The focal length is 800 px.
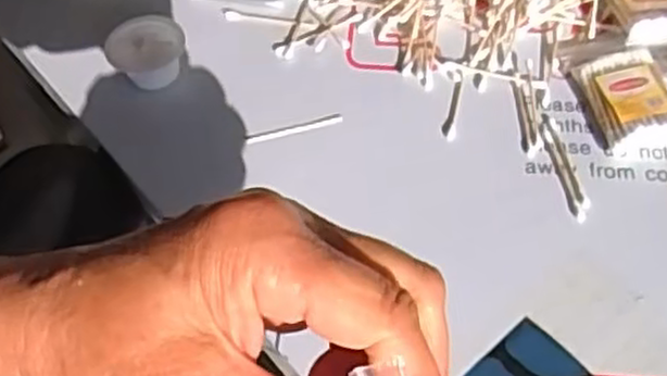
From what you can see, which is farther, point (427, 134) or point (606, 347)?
point (427, 134)

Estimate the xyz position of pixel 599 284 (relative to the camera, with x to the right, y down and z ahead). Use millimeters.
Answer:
(160, 58, 473)

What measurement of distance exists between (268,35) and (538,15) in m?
0.201

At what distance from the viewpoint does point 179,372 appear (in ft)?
0.654

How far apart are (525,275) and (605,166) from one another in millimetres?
103

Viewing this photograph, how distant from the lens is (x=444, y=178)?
0.528 m

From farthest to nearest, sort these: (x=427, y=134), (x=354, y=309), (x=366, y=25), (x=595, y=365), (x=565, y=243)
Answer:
(x=366, y=25), (x=427, y=134), (x=565, y=243), (x=595, y=365), (x=354, y=309)

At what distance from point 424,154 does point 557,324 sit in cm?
14.6

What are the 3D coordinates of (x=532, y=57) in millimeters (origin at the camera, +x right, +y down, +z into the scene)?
(145, -95, 575)

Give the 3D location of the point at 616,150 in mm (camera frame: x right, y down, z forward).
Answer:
(188, -25, 523)

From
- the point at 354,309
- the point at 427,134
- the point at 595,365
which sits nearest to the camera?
the point at 354,309

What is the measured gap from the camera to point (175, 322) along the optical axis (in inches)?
7.95

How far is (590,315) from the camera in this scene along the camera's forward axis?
1.515 feet

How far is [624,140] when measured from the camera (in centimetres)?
51.9

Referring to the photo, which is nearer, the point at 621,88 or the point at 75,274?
the point at 75,274

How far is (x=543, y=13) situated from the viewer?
58.7 centimetres

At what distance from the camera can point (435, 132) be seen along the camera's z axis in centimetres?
54.6

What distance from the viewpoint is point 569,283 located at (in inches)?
18.67

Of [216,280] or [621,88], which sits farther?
[621,88]

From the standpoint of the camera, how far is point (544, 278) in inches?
18.82

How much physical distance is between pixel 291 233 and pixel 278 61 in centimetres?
39.9

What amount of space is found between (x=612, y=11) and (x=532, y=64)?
0.273ft

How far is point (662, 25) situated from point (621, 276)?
196mm
